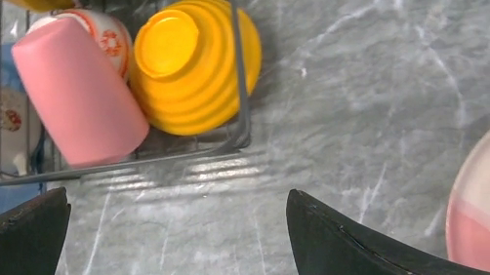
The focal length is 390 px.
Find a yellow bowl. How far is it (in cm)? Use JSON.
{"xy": [183, 78], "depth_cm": 29.8}
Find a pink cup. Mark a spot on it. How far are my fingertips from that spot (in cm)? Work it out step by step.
Where the fingertips would meet: pixel (175, 199), depth ≈ 14.9 cm
Pink cup: pixel (91, 115), depth ≈ 28.6 cm
Ahead = object depth - fingertip depth = 28.6 - 14.9 = 13.7 cm
Right of the fingertips ≈ -6.8 cm
Down from the fingertips ≈ -4.6 cm
Total distance = sqrt(ahead^2 + right^2 + down^2) = sqrt(13.7^2 + (-6.8)^2 + (-4.6)^2) = 16.0 cm
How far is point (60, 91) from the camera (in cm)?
27.7
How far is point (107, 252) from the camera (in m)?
0.379
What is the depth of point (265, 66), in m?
0.341
